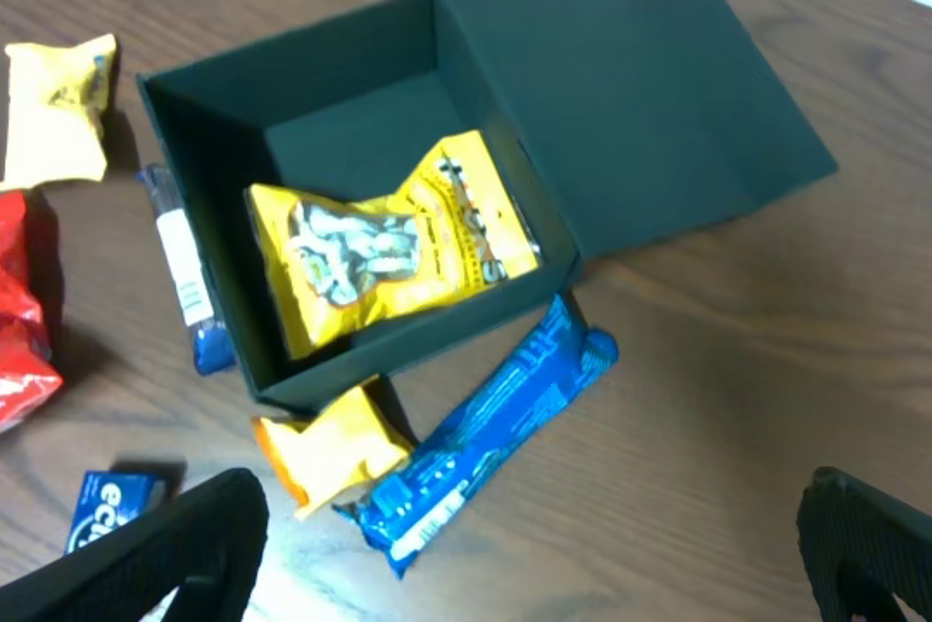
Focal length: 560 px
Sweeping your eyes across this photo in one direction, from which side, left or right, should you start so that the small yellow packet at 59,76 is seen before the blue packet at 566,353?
left
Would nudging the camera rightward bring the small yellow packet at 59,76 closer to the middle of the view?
no
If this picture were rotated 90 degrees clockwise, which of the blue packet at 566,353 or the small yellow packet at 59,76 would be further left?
the blue packet
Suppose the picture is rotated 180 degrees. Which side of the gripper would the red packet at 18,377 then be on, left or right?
right
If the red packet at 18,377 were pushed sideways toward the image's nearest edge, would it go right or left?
left
